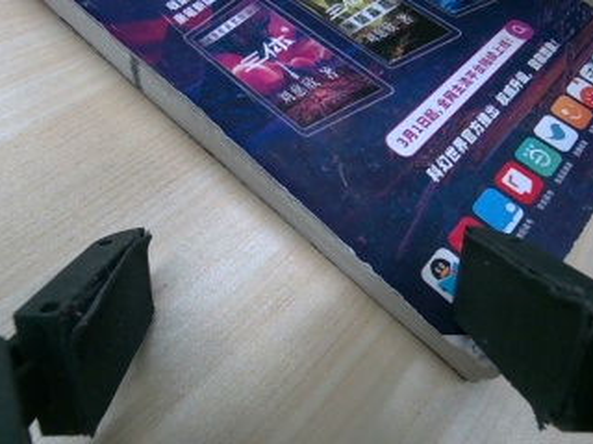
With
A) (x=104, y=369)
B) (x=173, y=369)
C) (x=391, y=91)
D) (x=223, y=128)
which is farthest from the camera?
(x=391, y=91)

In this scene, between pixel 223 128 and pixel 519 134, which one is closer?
pixel 223 128

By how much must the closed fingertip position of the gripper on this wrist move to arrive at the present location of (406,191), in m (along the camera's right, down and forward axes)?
(0.029, -0.016, 0.004)

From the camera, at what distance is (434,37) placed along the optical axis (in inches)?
6.20

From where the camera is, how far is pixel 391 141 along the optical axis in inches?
5.00

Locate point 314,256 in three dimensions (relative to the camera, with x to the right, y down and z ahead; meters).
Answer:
(0.005, 0.010, 0.117)

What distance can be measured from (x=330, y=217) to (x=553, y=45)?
0.437 ft

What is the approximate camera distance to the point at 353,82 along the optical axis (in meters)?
0.137

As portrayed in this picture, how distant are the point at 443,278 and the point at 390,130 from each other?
0.165ft

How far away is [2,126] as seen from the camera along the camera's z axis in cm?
11.7

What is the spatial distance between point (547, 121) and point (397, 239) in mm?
81

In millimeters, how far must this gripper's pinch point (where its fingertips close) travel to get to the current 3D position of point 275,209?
16

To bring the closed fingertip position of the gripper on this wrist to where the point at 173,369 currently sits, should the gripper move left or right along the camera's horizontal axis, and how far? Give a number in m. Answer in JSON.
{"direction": "left", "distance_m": 0.033}

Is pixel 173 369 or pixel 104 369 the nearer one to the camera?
pixel 104 369

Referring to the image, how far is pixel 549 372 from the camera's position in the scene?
66mm

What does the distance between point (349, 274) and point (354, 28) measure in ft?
0.316

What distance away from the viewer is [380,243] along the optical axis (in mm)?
108

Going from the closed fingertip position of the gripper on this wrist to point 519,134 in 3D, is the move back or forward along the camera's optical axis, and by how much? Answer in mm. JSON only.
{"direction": "forward", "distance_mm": 25}

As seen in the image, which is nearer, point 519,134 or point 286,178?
point 286,178

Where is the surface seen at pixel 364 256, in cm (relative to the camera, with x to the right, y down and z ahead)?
(1.7, 0.9, 10.5)

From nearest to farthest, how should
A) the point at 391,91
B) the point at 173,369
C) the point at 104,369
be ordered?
the point at 104,369, the point at 173,369, the point at 391,91

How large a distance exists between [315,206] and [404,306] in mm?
34

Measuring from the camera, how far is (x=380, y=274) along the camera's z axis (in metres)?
0.103

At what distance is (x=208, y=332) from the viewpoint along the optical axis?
0.333 feet

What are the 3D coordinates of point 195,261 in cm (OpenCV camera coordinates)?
(-2.8, 1.1, 10.9)

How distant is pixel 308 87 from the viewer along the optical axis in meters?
0.132

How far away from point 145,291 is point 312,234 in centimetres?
4.8
